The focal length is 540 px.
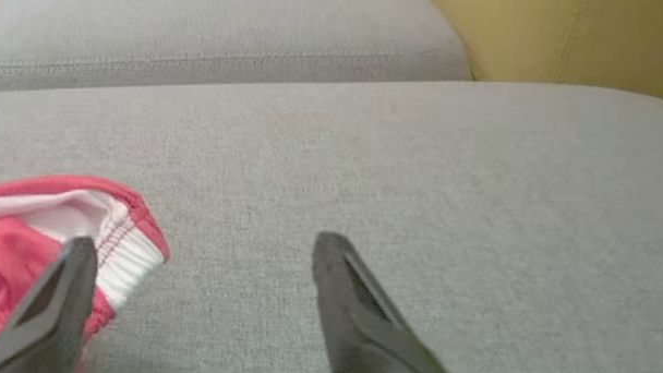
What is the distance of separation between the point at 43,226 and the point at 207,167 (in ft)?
0.432

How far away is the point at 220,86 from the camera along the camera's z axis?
37.9cm

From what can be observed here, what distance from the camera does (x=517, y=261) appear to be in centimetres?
24.5

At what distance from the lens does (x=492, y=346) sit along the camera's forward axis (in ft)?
0.673

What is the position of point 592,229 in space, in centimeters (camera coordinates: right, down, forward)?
(11.4, 2.0, 27.3)

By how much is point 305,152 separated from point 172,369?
0.506 feet

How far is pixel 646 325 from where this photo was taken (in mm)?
227

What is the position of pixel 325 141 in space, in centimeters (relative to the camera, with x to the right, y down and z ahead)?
(-0.4, -2.5, 31.0)

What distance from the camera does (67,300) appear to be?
0.083m

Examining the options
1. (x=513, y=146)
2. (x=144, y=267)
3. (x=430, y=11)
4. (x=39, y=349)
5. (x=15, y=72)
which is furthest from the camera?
(x=430, y=11)

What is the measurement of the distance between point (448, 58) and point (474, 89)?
0.624 feet

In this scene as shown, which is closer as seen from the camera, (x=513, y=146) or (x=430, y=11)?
(x=513, y=146)

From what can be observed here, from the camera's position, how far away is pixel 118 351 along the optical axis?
6.81 inches

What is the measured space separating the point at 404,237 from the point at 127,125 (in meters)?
0.171

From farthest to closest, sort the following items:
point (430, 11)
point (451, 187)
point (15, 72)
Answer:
point (430, 11)
point (15, 72)
point (451, 187)

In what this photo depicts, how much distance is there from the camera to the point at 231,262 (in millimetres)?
216

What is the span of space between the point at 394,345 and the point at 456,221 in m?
0.184

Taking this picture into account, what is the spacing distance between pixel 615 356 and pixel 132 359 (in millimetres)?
169

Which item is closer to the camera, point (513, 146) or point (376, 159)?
point (376, 159)

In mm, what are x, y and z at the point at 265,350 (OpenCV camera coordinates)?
(-23, 57, 185)

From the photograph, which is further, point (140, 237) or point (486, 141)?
point (486, 141)

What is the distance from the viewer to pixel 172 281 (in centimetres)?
20.3

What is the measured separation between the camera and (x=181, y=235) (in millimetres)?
225
